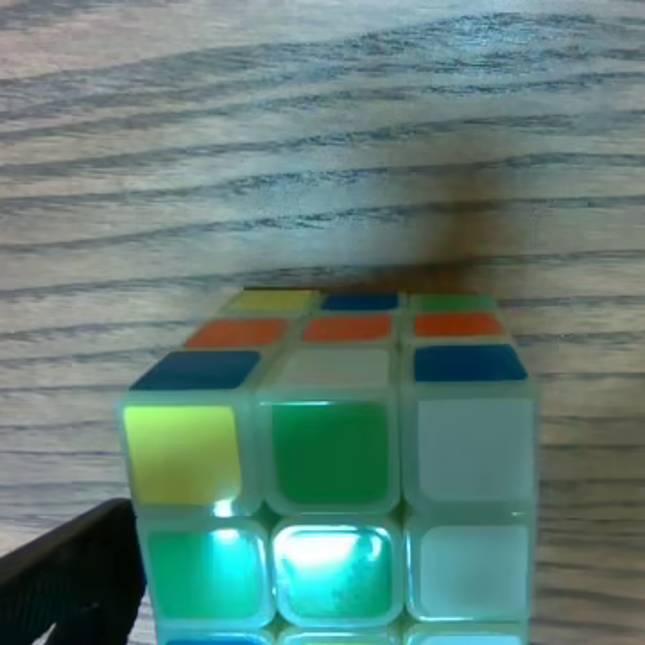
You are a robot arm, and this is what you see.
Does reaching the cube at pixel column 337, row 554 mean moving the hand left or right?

Left

